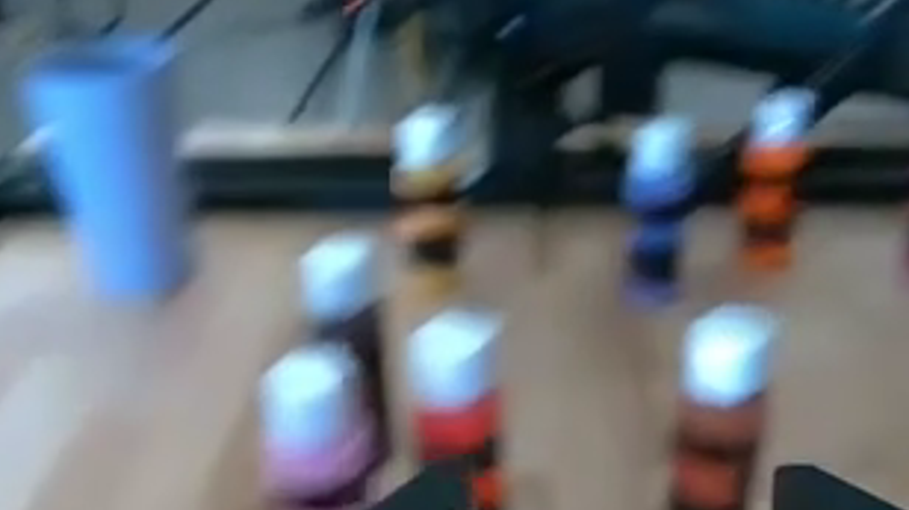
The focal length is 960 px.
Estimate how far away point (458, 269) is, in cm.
56.6
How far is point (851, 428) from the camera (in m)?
0.450
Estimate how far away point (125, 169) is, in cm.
51.5
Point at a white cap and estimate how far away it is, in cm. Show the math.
Pixel: (730, 340)
Edge pixels: (720, 406), (737, 304)
Size in the image = √((737 - 720)² + (406 - 304)²) = 103 px
Real size ≈ 3.7 cm
Depth = focal length · real size / size in the image = 960 · 3.7 / 103 = 34.5 cm
